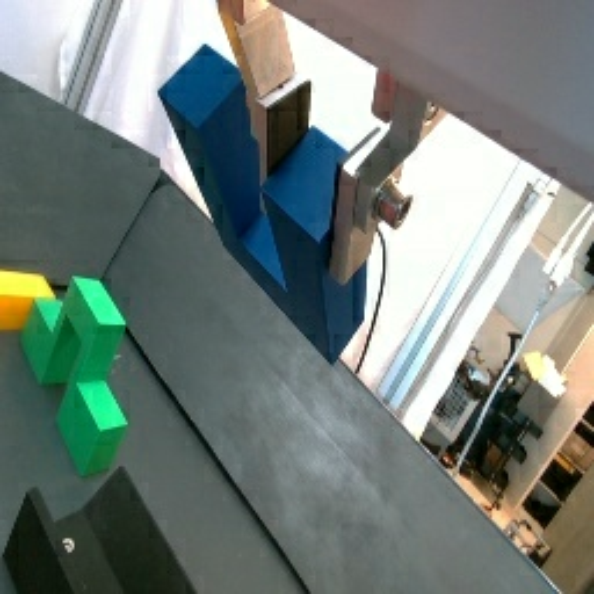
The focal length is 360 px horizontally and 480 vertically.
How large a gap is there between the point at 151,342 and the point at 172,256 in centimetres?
12.4

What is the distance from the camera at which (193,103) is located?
0.521 feet

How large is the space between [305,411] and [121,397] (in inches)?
9.25

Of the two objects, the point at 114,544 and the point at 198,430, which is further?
the point at 198,430

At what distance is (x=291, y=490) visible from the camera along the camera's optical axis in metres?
0.448

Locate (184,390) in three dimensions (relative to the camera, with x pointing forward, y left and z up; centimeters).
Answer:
(50.2, 14.6, -9.5)

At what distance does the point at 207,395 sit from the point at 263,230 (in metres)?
0.335

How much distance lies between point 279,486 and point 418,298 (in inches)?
13.01

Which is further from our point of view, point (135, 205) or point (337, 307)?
point (135, 205)

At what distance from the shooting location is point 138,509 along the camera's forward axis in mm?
310

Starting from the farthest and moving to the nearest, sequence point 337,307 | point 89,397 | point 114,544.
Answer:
point 89,397 → point 114,544 → point 337,307

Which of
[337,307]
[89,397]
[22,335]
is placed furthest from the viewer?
[22,335]

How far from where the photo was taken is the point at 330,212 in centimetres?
12.8

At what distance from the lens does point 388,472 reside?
1.528 feet

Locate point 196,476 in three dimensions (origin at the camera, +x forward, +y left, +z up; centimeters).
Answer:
(42.9, 11.1, -15.7)

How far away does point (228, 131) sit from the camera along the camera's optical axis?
16.6cm

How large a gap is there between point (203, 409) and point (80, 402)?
0.172 metres

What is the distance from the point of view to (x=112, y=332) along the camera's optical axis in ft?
1.167

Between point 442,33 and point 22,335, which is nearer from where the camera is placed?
point 442,33

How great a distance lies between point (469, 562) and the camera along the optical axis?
0.423 metres

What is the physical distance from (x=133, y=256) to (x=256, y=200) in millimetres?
468

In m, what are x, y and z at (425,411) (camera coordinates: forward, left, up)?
(0.552, -0.207, -0.128)

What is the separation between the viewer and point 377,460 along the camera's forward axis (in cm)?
47.2
